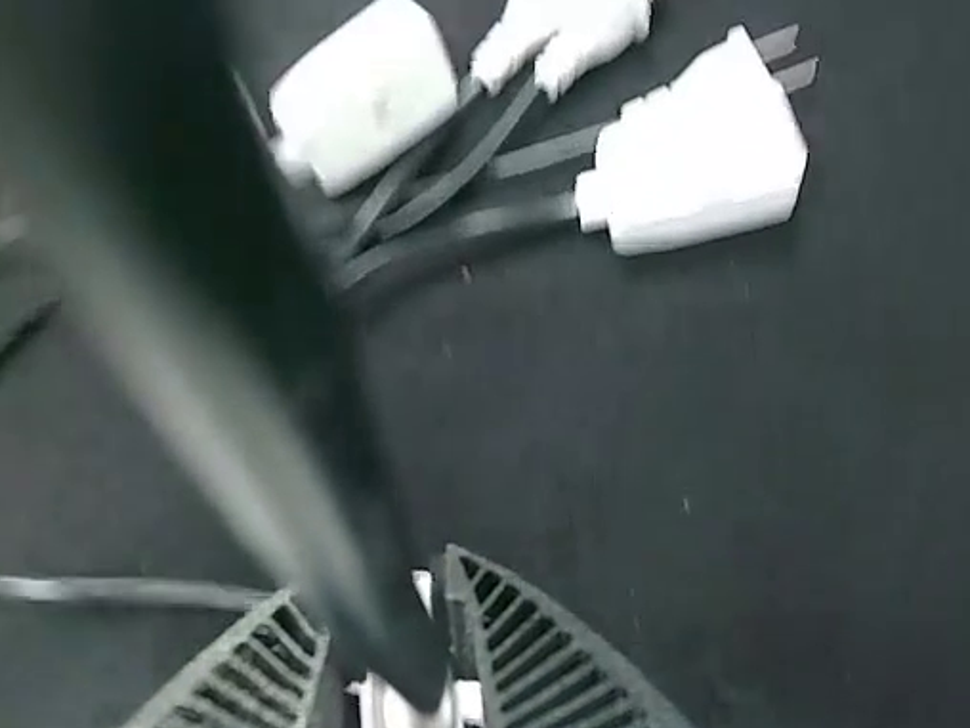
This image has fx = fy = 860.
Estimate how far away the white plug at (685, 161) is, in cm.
22.5
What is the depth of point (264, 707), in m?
0.095
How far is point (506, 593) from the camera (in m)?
0.113
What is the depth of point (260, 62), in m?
0.263
